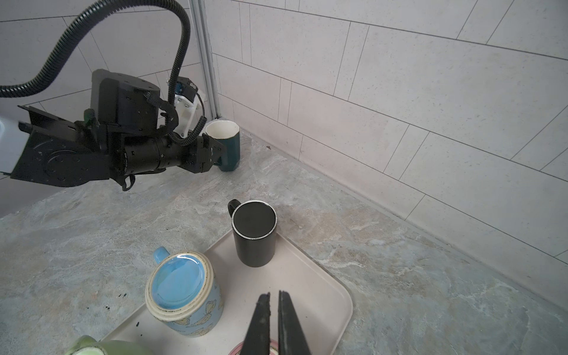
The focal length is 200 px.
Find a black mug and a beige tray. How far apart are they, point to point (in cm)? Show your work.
Black mug: at (253, 215), depth ≈ 35.6 cm
Beige tray: at (293, 274), depth ≈ 38.5 cm
Offset in the image plane ≈ 13.3 cm
Depth offset = 38.5 - 35.6 = 2.9 cm
Distance = √(offset in the image plane² + depth offset²) = √(13.3² + 2.9²) = 13.6 cm
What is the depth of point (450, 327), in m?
0.34
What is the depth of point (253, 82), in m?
0.62
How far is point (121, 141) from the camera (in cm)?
26.9
